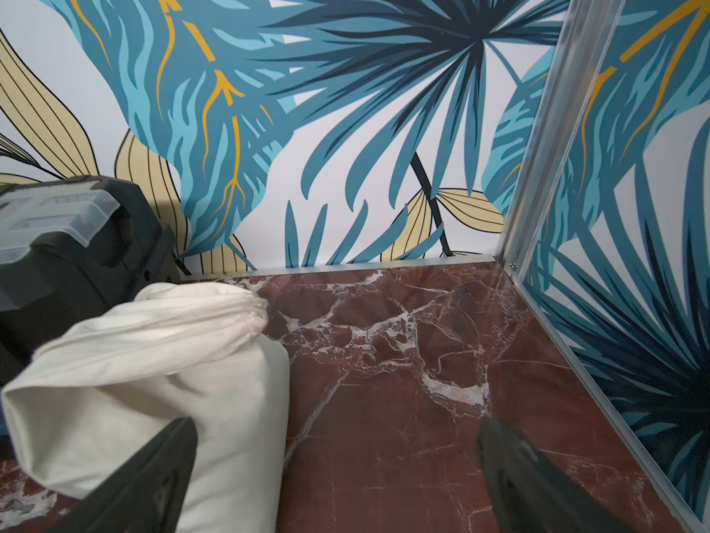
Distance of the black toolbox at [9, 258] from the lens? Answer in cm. 18.8
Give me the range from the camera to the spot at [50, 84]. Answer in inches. 12.8
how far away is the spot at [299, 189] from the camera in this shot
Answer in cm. 42.9
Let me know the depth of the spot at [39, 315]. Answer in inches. 7.2
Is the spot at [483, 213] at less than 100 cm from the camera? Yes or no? yes
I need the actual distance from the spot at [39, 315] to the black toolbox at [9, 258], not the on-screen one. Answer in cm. 4.4
